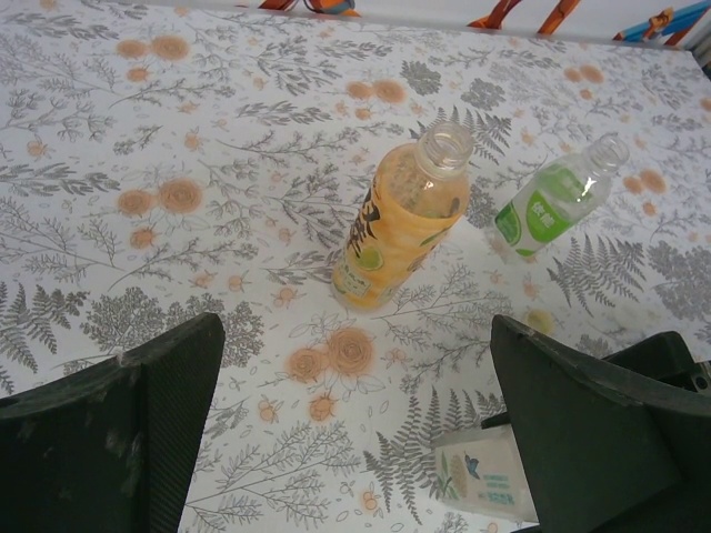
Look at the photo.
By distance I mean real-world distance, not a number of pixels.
How far are point (246,492) and point (123,191) from each other?
Answer:
29.0 centimetres
What is the depth value of point (540,283)?
Answer:
47.8 centimetres
Say how far point (488,147) is from point (118,19).
Answer:
46.7 centimetres
Please determine whether point (118,19) is closer to the camera than point (246,492).
Answer:
no
